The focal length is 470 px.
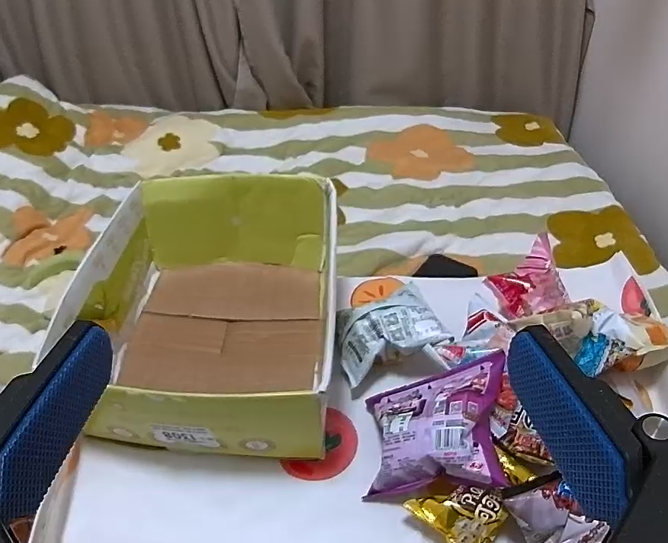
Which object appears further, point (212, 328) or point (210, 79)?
point (210, 79)

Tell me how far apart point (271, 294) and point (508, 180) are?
2.665ft

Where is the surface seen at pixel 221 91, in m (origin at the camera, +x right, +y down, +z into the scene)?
(-0.387, -0.610, 1.488)

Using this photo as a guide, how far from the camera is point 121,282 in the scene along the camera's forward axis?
0.526 meters

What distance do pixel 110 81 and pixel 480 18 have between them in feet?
4.324

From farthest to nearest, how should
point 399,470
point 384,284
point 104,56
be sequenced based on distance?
1. point 104,56
2. point 384,284
3. point 399,470

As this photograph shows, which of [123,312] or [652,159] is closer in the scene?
[123,312]

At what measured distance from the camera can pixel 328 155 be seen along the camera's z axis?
4.061ft

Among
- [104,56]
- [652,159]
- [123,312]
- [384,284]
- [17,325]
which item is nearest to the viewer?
[123,312]

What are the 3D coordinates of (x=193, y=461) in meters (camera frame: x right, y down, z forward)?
(-0.136, 0.195, 0.428)

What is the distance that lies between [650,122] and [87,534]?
144.6 centimetres

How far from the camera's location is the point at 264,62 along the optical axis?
1.370m

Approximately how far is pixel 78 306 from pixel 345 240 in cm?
64.0

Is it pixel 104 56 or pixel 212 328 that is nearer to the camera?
pixel 212 328

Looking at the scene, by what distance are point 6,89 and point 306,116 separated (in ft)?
3.411

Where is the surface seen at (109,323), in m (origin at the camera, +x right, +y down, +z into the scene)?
(-0.253, 0.067, 0.490)

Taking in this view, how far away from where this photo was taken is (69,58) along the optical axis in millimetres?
1351

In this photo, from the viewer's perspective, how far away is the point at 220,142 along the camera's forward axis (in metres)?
1.281

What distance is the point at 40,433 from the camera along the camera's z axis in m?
0.079

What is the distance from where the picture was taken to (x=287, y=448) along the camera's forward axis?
0.406m

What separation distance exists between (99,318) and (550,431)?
1.589 feet

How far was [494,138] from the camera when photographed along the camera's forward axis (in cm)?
130.0

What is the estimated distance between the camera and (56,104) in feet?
4.192
